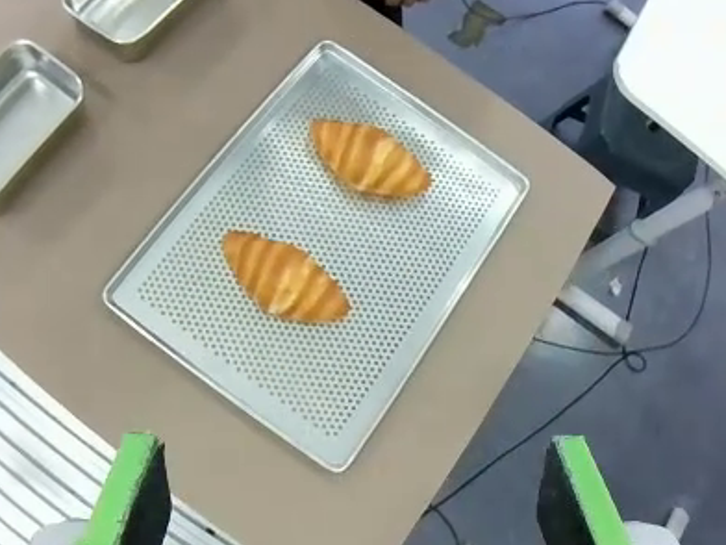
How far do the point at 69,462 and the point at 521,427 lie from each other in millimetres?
1187

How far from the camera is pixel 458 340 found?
0.726 m

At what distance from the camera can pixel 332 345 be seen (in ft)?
2.290

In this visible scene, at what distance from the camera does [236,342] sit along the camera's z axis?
2.235ft

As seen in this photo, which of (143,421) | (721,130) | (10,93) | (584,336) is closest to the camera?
(143,421)

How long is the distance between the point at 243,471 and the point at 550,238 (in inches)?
17.29

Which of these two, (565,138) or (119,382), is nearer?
(119,382)

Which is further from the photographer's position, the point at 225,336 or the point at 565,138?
the point at 565,138

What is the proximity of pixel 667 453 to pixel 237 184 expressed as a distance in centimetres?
149.9

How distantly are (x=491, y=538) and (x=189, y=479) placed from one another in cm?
114.3

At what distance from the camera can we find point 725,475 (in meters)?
1.697

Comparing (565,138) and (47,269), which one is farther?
(565,138)

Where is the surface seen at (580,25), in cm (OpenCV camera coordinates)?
(71.6, -80.8, 202.2)

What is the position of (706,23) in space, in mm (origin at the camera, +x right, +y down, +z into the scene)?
(560, -401, 939)

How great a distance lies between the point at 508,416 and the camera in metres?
1.644

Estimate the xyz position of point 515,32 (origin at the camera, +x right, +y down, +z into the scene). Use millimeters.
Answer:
(477, -744, 1961)

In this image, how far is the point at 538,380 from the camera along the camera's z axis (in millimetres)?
1677

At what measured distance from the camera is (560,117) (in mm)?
1728

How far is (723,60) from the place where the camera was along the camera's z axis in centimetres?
92.3

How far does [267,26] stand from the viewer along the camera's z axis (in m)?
0.783

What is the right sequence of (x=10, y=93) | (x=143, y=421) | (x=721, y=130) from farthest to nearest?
(x=721, y=130) → (x=10, y=93) → (x=143, y=421)

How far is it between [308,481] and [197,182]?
0.335m

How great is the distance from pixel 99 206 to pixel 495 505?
1.268m
